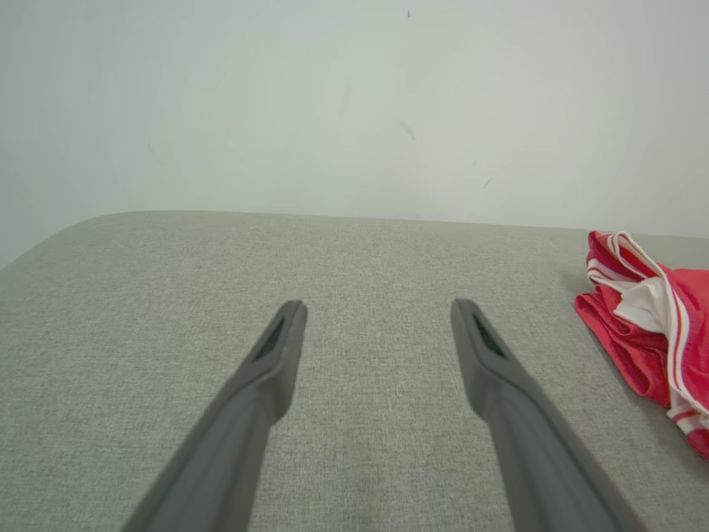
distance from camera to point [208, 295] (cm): 29.3
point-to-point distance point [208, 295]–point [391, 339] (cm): 14.9
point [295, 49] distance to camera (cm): 53.4
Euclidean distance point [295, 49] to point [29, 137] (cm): 48.0
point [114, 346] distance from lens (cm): 24.7
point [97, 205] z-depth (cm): 66.8
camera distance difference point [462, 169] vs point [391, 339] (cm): 36.5
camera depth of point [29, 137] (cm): 60.5
